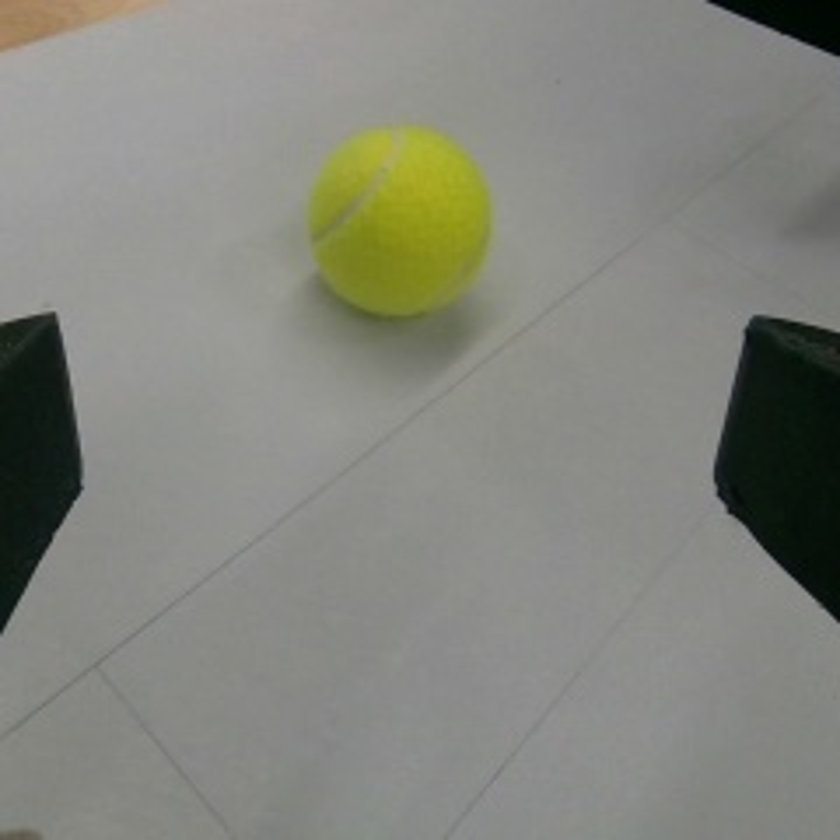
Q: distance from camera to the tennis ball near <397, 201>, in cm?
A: 24.5
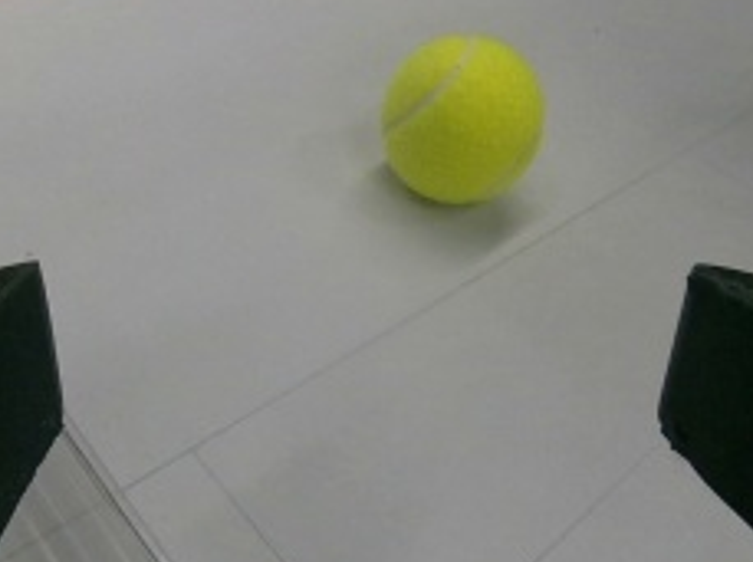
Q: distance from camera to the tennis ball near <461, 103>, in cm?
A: 26.7
